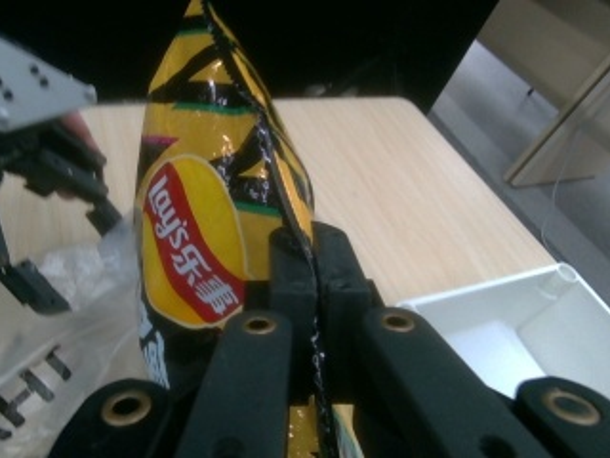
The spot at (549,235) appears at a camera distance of 1.60 m.
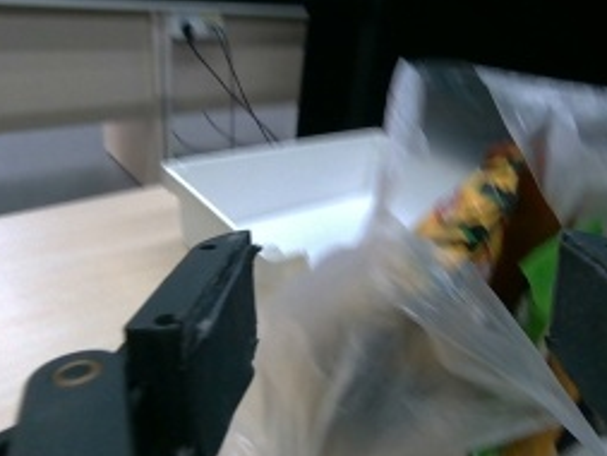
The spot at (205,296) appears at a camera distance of 0.08 m.
